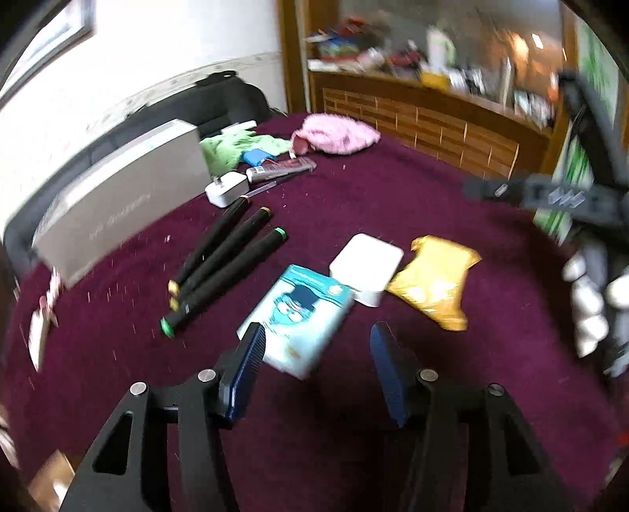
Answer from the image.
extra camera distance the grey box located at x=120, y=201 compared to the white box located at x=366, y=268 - 0.040 m
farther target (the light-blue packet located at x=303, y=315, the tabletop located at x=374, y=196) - the tabletop
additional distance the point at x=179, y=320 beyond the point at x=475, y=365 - 0.039 m
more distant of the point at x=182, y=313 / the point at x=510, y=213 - the point at x=510, y=213
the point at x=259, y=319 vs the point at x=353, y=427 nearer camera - the point at x=353, y=427
